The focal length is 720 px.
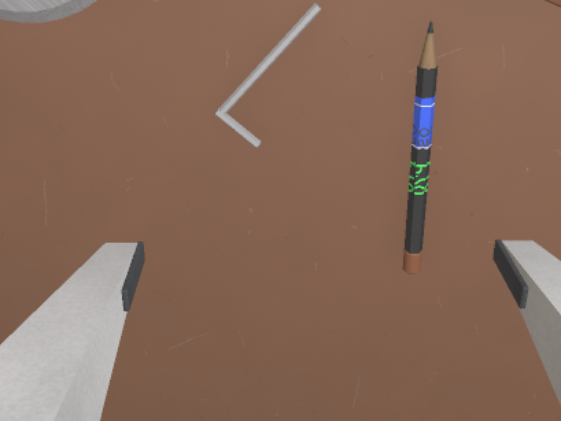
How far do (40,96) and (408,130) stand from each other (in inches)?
6.87

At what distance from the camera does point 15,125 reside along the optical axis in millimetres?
346

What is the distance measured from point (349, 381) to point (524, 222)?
13.7 cm

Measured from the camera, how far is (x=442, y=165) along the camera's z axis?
1.156 ft

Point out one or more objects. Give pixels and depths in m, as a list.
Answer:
- hex key (259, 73): 0.327 m
- pencil (420, 155): 0.341 m

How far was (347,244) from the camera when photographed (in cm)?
37.5

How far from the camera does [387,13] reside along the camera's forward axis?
1.040 feet

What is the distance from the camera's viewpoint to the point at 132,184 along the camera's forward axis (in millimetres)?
360

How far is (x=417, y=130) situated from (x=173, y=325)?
17.3 centimetres

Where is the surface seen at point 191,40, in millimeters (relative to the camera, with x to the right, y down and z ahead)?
(-40, -77, 324)

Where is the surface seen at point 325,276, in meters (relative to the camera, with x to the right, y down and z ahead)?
(0.024, 0.035, 0.385)

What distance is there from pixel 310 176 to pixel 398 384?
0.475ft

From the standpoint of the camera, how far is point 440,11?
1.037ft

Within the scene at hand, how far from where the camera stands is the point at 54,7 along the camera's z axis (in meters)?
0.197

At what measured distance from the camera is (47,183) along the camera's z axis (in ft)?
1.183
